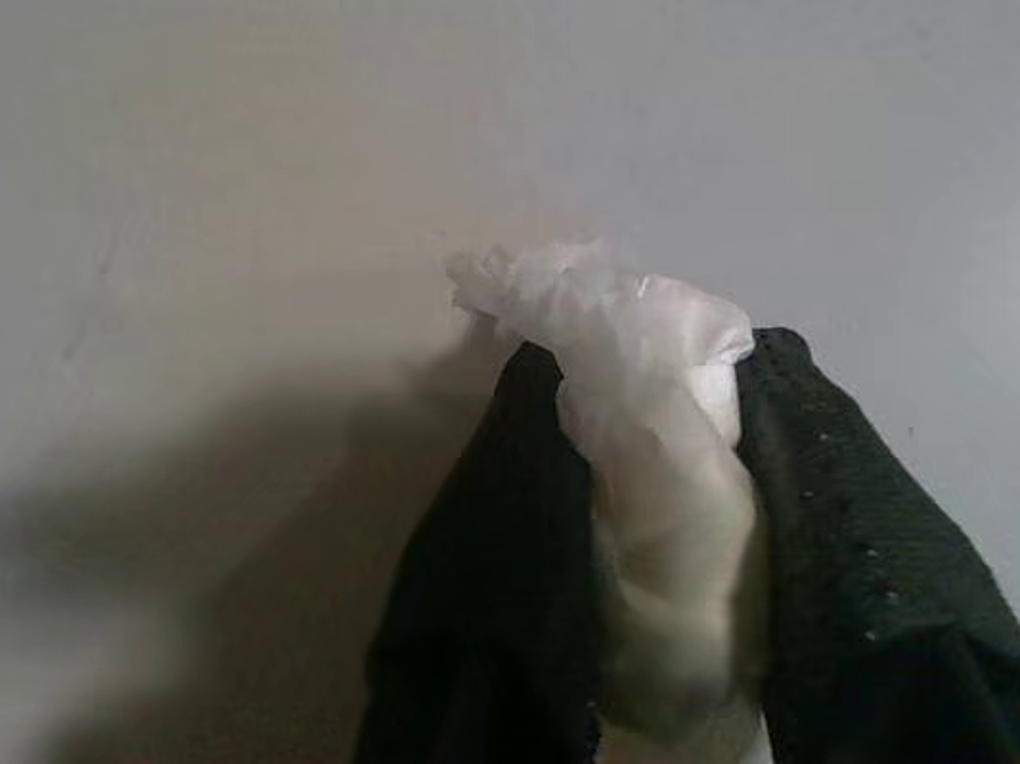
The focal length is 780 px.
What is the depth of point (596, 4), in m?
0.12
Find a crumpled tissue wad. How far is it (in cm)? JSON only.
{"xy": [632, 422], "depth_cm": 6.8}
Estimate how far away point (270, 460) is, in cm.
10.0
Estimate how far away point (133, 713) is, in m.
0.09
